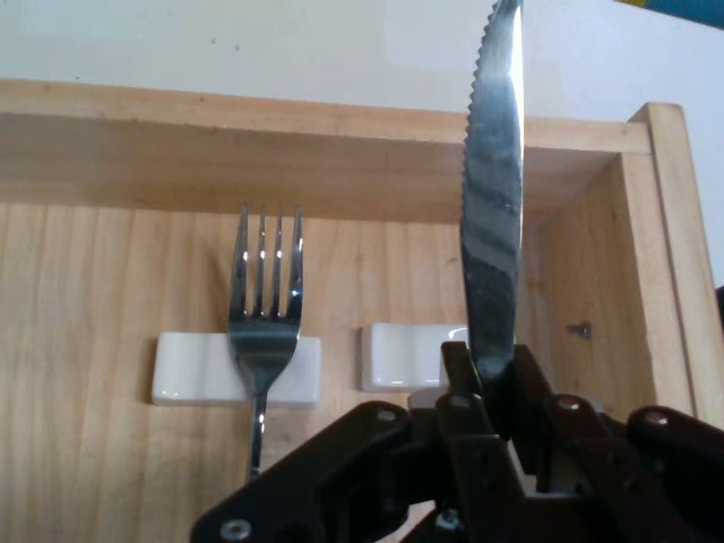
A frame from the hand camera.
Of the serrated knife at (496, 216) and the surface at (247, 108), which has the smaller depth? the serrated knife at (496, 216)
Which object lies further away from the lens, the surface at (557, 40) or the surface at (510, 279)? the surface at (557, 40)
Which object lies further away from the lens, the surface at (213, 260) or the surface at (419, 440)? the surface at (213, 260)
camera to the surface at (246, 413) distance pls approximately 333 mm
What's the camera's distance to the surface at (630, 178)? approximately 303 mm
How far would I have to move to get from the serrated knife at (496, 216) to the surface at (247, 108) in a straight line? approximately 157 mm
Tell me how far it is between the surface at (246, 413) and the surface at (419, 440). approximately 211 mm
